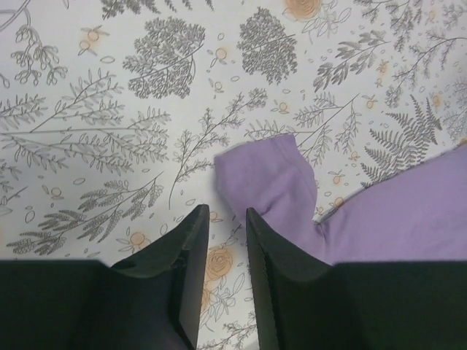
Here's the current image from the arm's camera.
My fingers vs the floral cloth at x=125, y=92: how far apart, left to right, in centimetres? left by 7.4 cm
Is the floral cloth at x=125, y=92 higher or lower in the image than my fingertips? higher
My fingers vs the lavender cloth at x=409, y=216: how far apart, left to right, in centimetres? right by 22.0 cm
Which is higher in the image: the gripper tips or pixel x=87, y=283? the gripper tips
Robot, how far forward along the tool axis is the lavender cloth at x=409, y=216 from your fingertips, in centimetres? 10.2 cm
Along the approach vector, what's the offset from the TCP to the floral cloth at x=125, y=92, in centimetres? 10.0 cm
